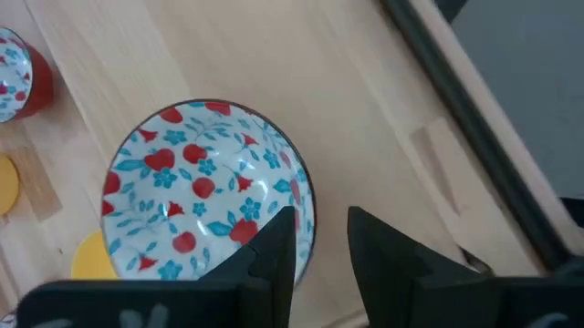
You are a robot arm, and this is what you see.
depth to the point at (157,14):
21.9 cm
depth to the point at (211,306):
3.7 cm
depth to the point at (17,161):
42.1 cm
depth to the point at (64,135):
40.8 cm
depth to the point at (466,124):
30.7 cm
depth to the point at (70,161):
40.6 cm
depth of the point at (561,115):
102.5 cm
